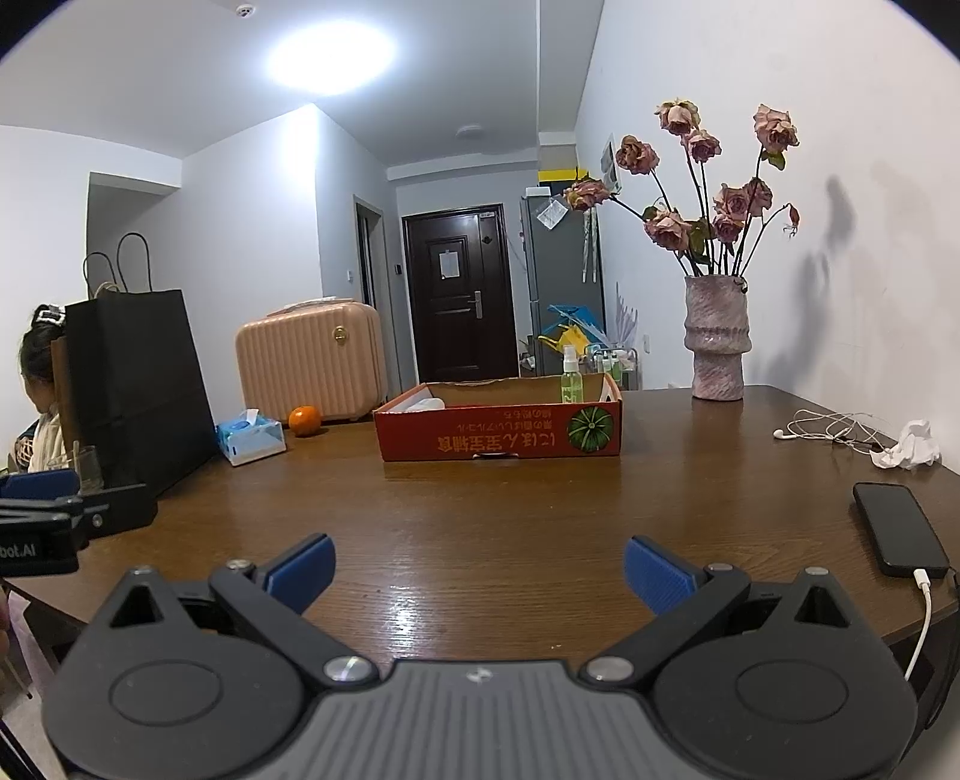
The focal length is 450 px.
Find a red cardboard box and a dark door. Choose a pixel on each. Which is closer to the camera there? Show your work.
Red cardboard box: pixel (498, 434), depth ≈ 56.6 cm
Dark door: pixel (461, 294), depth ≈ 493.9 cm
Compare the depths: 56.6 < 493.9
Closer to the camera: red cardboard box
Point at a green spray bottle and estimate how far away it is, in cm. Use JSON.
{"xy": [570, 375], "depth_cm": 65.1}
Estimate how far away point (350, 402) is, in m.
0.85
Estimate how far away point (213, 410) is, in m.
3.19
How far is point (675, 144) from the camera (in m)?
1.19
